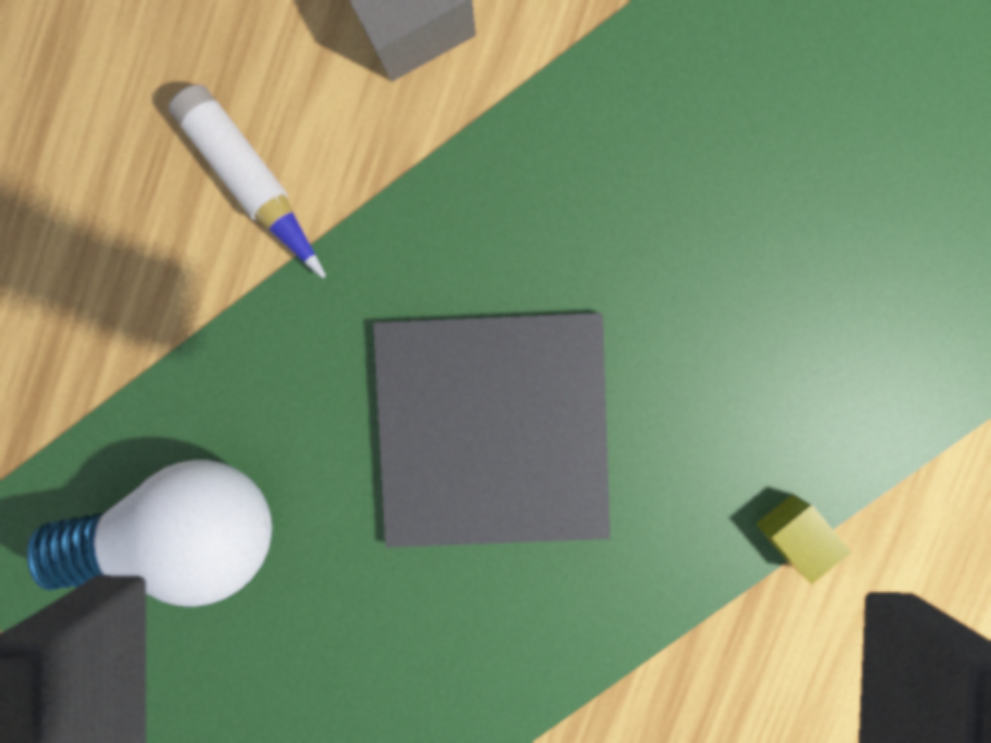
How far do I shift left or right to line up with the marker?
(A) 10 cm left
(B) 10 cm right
A
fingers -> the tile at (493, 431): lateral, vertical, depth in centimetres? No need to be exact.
0 cm left / 1 cm up / 20 cm forward
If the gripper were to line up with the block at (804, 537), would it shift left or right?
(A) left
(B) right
B
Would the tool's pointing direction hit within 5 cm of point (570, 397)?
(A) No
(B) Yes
B
